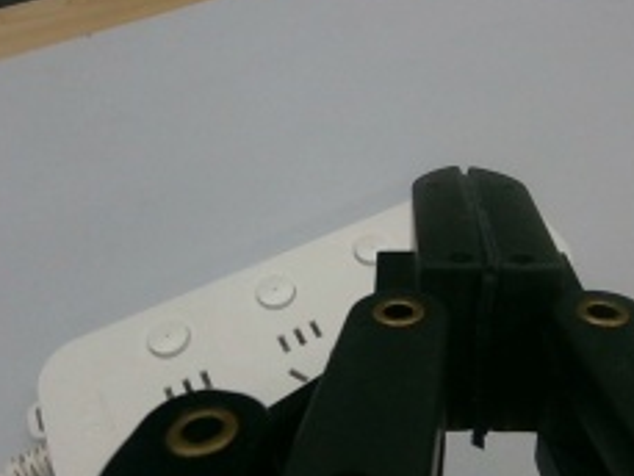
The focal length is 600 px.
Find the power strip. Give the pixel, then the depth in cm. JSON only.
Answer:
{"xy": [236, 330], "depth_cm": 23.0}

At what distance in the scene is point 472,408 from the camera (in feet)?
0.28

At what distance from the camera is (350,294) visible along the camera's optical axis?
0.23 m

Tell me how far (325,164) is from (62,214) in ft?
0.43

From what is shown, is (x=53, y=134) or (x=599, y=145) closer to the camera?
(x=599, y=145)

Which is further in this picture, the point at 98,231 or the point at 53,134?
the point at 53,134

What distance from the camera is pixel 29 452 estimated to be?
0.776 feet

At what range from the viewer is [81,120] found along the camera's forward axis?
0.37m

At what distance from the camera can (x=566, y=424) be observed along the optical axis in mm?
72

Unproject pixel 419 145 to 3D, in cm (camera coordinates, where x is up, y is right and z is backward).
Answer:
(5.2, 5.8, -33.2)

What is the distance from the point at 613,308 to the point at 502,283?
1.5 centimetres

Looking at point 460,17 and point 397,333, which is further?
point 460,17

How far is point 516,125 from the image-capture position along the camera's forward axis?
335mm

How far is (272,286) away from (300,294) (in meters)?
0.01

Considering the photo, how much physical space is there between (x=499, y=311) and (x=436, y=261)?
11 mm

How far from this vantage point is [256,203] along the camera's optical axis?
0.32 meters

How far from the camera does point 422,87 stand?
36.3 centimetres

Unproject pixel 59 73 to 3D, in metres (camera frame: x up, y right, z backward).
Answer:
(0.101, -0.154, -0.401)
